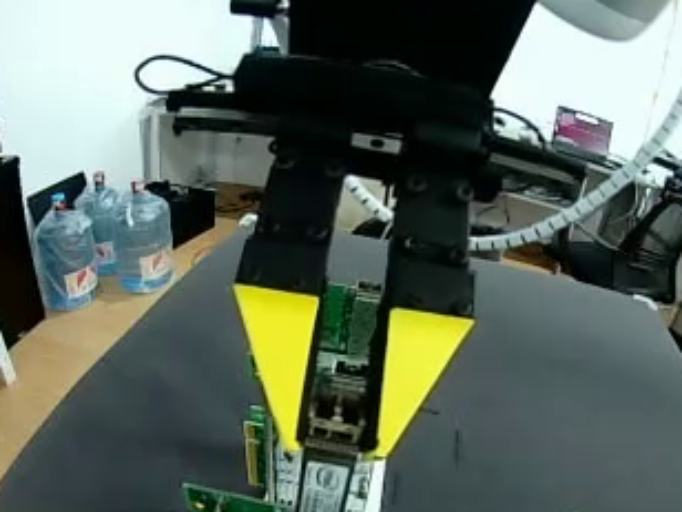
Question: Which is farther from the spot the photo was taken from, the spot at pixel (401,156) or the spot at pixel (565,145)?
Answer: the spot at pixel (565,145)

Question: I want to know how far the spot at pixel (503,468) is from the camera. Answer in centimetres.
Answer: 33.0 centimetres

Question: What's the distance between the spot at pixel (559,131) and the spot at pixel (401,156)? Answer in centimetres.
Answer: 271.9 centimetres

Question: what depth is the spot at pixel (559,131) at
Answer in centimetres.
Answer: 245.9 centimetres

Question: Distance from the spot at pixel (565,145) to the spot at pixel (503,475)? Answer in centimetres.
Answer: 255.1 centimetres

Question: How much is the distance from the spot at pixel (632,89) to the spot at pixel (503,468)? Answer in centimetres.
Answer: 302.8 centimetres

